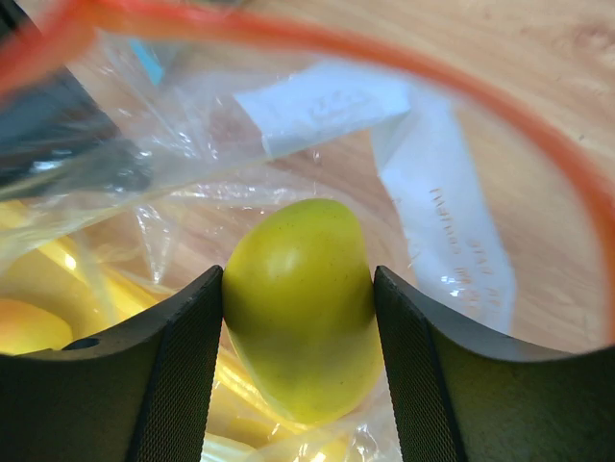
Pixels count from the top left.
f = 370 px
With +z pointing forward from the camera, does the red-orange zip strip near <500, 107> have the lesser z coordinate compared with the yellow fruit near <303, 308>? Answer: no
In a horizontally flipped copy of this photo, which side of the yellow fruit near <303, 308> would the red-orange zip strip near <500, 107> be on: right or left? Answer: left
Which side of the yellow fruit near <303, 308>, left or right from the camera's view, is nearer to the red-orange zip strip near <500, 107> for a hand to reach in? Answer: right
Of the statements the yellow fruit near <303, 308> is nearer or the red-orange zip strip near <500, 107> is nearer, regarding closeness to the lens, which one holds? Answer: the yellow fruit is nearer
